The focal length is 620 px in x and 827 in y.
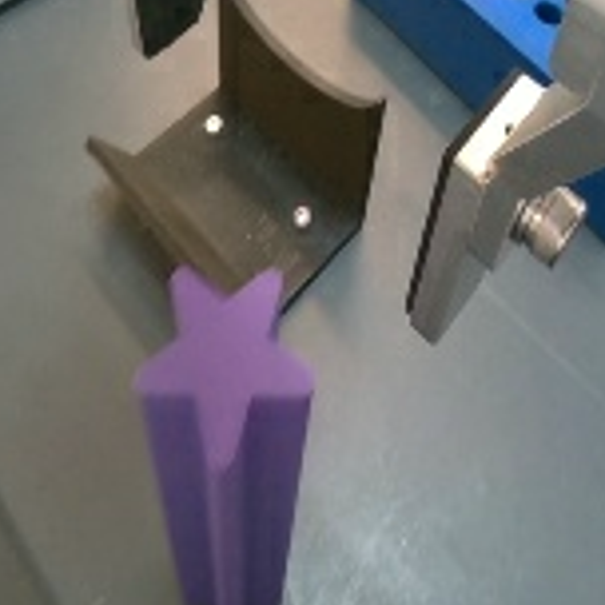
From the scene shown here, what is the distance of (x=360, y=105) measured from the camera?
31.2cm

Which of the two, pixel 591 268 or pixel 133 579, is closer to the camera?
pixel 133 579

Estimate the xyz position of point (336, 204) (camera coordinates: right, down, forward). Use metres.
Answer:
(0.019, -0.042, 0.358)

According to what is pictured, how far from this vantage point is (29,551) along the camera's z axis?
0.889 ft

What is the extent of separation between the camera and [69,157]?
37.0 centimetres

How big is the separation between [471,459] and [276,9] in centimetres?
27.5

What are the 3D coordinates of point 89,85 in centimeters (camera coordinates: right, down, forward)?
(-14.1, -10.8, 39.6)

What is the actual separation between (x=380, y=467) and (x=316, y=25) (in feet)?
0.820

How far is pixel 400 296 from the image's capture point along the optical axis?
345 millimetres

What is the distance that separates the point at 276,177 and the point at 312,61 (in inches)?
3.62

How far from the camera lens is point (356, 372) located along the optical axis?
32.3cm

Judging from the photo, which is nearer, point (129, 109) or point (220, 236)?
point (220, 236)

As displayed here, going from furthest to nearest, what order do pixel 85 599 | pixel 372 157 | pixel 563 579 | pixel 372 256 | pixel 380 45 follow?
pixel 380 45
pixel 372 256
pixel 372 157
pixel 563 579
pixel 85 599

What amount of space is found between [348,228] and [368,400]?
0.077 meters

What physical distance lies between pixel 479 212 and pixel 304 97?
0.237 m

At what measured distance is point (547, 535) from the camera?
0.296 metres

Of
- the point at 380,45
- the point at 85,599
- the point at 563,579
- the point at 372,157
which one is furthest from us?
the point at 380,45

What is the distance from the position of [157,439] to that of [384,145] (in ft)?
0.881

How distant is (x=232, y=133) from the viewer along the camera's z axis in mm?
377

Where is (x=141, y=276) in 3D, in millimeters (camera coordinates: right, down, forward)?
(-89, -11, 337)

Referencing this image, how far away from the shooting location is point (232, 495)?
155 millimetres

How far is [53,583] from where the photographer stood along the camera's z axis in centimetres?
26.6

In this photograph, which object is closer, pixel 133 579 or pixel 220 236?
pixel 133 579
